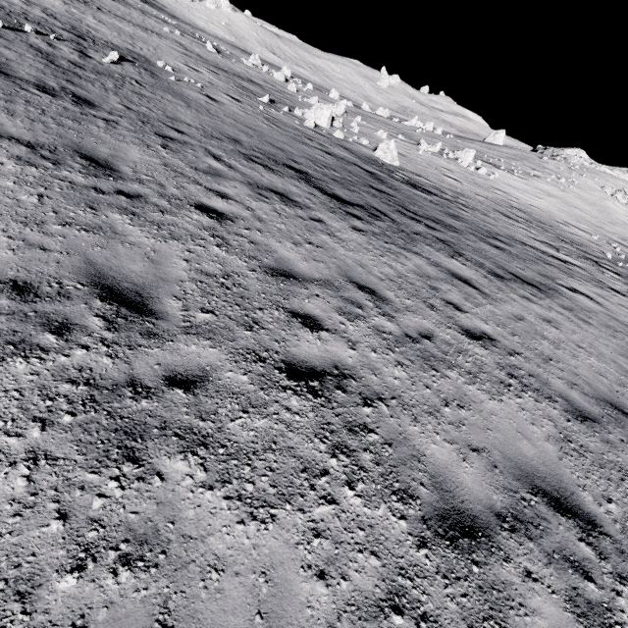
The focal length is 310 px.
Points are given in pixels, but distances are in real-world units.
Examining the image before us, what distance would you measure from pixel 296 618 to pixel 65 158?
7442 millimetres

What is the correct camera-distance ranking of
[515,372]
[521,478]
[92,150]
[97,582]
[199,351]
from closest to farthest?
[97,582] → [199,351] → [521,478] → [515,372] → [92,150]

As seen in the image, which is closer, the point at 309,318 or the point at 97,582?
the point at 97,582

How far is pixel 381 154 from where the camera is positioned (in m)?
20.2

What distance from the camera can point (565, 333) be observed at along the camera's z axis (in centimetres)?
855

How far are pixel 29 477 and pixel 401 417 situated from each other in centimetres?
351

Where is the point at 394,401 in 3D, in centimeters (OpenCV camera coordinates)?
(105, 113, 405)

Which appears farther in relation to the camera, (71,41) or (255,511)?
(71,41)

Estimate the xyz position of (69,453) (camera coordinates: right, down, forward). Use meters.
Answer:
(-1.83, 1.05, 2.35)

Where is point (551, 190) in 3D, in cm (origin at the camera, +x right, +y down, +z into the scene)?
(2702, -1398, 3566)

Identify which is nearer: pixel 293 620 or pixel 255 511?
pixel 293 620

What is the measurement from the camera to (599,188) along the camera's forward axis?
43312 mm

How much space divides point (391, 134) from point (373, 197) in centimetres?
2450

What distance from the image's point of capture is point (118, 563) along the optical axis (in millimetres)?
2006

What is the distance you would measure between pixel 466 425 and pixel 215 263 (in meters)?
4.31

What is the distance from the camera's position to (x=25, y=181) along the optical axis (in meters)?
4.71

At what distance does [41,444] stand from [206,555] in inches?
57.9

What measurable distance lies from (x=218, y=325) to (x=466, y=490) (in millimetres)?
3407

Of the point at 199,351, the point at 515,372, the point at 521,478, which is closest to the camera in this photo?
the point at 199,351

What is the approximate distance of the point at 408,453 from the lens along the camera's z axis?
3.51 meters

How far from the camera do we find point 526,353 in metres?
6.62

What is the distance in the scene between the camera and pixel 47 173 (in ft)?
16.7

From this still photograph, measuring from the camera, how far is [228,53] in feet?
119
